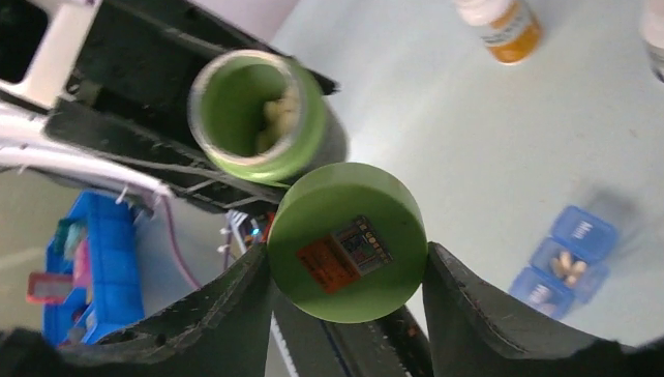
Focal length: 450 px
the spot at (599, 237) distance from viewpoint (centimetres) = 31.0
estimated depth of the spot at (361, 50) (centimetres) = 58.8
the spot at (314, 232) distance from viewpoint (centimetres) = 12.9
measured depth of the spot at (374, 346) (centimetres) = 43.6
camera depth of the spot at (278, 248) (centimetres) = 13.1
